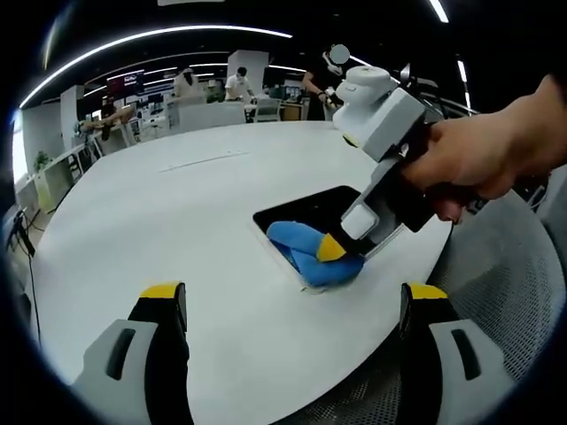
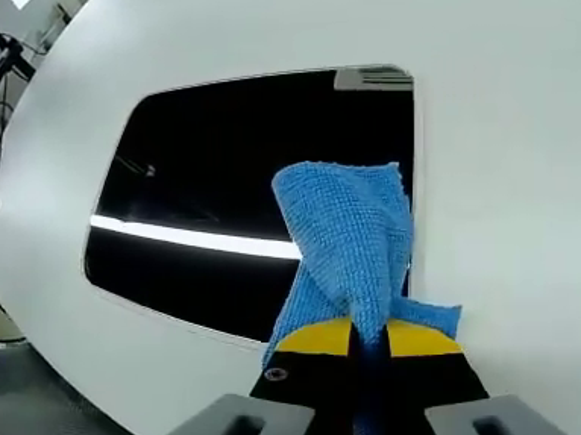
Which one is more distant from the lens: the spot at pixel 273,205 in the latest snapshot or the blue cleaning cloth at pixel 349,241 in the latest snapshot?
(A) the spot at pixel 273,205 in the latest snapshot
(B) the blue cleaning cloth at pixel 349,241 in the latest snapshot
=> (A) the spot at pixel 273,205 in the latest snapshot
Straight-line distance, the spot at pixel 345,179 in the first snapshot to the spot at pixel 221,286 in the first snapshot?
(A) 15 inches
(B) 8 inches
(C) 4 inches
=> (A) 15 inches
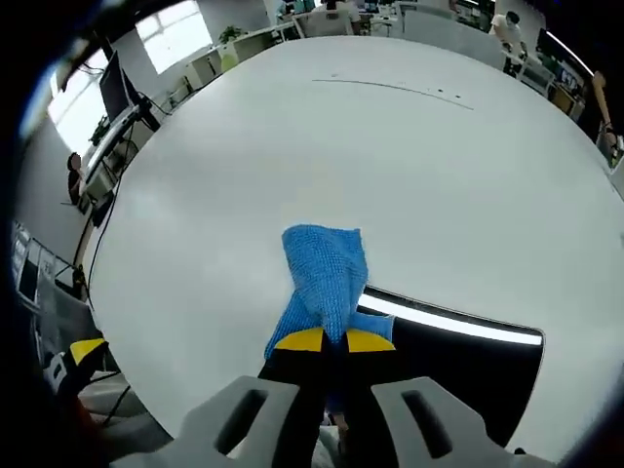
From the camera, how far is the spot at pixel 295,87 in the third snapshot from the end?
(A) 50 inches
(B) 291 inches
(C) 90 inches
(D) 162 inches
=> (D) 162 inches
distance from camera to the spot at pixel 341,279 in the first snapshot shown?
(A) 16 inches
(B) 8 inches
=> (B) 8 inches
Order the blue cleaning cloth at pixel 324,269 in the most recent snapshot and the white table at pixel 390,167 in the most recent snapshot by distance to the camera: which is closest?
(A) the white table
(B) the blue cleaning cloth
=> (B) the blue cleaning cloth
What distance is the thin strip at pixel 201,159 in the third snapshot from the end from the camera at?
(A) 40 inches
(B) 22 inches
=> (B) 22 inches
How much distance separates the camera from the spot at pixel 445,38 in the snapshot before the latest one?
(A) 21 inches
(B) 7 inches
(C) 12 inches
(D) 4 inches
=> (B) 7 inches
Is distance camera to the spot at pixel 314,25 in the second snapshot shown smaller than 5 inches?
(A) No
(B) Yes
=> (A) No
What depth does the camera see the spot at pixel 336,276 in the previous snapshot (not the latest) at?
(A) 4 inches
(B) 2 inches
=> (A) 4 inches
